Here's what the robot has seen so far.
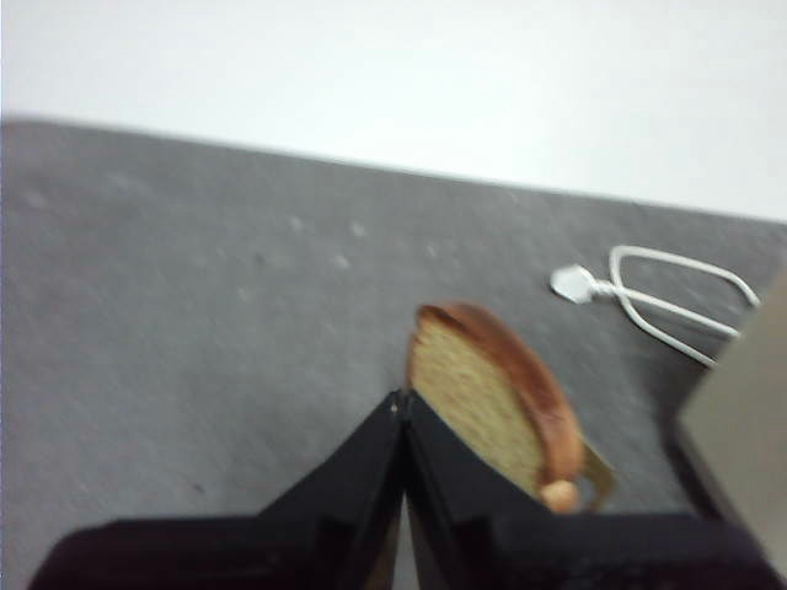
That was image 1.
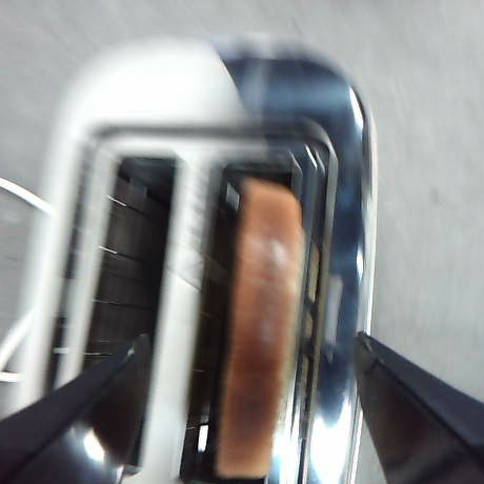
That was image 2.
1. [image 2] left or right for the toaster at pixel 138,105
Hmm, left.
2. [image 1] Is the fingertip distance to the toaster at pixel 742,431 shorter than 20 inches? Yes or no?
Yes
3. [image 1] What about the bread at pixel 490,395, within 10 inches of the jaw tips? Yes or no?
Yes
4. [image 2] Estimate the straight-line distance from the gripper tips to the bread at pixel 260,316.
approx 2.5 inches
